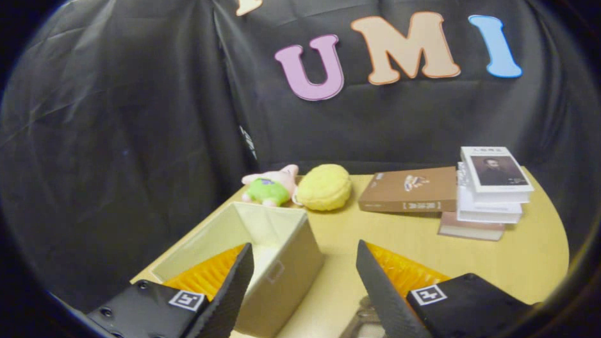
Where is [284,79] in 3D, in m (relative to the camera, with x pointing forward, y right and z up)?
(0.912, -0.080, 0.482)

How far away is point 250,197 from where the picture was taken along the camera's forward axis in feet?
2.180

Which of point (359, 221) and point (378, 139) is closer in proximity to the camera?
point (359, 221)

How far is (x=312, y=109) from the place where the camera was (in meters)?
0.911

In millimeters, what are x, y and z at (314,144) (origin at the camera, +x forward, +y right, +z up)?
(988, 68, 132)

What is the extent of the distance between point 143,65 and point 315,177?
0.860 metres

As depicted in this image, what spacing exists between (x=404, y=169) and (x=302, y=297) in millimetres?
714

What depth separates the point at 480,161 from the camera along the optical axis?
0.428 m

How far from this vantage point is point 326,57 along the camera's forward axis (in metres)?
0.760

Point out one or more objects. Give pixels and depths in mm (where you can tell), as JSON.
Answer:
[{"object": "brownish shoe", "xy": [362, 337]}, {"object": "yellow round plush", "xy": [325, 186], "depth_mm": 574}, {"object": "open beige fabric storage box", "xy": [282, 260], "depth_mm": 295}, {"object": "brown book", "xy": [409, 190], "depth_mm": 495}, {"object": "wooden table", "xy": [500, 260]}]

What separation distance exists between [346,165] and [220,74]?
2.704 feet

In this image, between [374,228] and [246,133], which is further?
[246,133]

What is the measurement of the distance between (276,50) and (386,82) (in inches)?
21.18

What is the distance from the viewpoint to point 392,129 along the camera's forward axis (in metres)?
0.778

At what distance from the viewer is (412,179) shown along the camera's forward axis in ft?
1.768

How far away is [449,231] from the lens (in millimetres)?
364

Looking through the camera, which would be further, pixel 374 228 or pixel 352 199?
pixel 352 199

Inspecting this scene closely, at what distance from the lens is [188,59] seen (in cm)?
76.1
